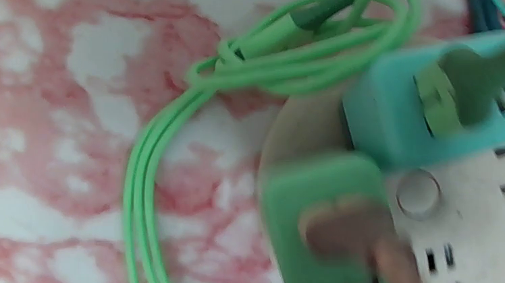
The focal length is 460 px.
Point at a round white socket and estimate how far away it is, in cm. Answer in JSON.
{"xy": [481, 194], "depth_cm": 14.0}
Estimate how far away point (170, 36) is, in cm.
15.5
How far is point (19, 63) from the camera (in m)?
0.14
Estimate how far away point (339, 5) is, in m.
0.14
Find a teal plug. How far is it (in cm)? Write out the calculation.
Pixel: (387, 115)
Edges: (427, 44), (455, 160)
Size in the image = √((455 − 427)² + (160 − 44)²) = 119 px
True size ≈ 2.5 cm
Depth = focal length × true size ÷ size in the image = 460 × 2.5 ÷ 119 = 9.7 cm
